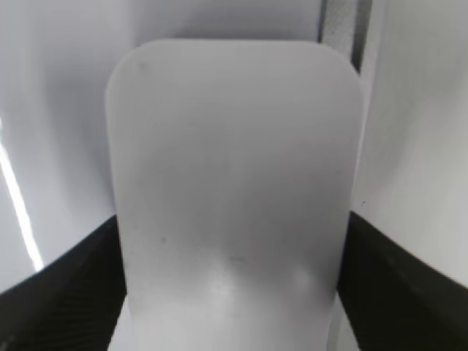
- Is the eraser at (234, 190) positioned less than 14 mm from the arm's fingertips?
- No.
